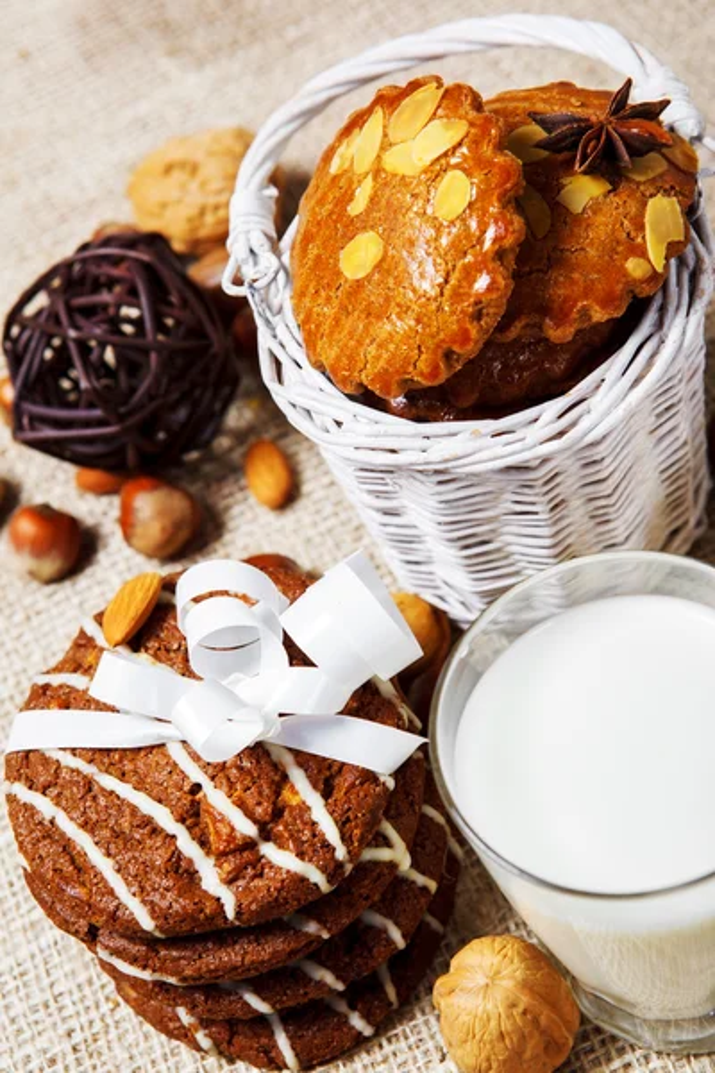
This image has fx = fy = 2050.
Depth estimate for the whole walnut located at [190, 188], please. [mm] Number only.
591
What's the 3D distance the ribbon loop located at [252, 671] to the whole walnut located at [190, 188] in mm? Number only.
183
depth of the star anise located at [606, 131]
[mm] Number only.
434
